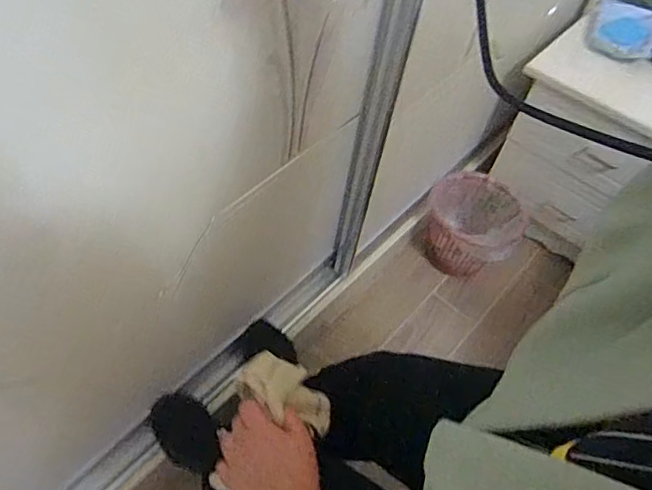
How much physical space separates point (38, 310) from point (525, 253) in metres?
1.190

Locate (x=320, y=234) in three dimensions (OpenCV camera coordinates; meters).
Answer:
(-0.014, -0.022, 1.088)

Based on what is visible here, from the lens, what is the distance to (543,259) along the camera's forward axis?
142.9 centimetres

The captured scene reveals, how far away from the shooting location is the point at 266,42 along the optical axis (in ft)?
1.870

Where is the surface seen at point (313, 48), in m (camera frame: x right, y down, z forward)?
(-0.016, -0.246, 0.656)

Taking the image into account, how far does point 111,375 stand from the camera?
891 millimetres

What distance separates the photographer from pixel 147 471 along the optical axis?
0.949 m

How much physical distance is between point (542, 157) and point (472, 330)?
17.25 inches

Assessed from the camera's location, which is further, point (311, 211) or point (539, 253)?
point (539, 253)

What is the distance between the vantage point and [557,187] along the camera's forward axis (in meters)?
1.329

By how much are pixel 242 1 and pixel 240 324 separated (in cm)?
68.8

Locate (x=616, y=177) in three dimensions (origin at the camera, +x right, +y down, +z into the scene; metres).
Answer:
(0.618, -0.147, 1.194)

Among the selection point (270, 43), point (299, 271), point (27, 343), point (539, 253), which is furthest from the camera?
point (539, 253)

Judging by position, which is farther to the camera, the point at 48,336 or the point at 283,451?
the point at 48,336

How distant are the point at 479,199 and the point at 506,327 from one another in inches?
12.44

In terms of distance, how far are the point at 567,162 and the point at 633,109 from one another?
18.1 centimetres

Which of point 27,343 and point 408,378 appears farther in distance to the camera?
point 408,378

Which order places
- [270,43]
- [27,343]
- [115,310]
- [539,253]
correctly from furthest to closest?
1. [539,253]
2. [115,310]
3. [27,343]
4. [270,43]

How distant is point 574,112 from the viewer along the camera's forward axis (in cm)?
117.3

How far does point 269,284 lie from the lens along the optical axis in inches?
42.41

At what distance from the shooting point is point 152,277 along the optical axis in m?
0.803

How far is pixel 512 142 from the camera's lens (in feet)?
4.245

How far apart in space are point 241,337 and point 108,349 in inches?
11.01
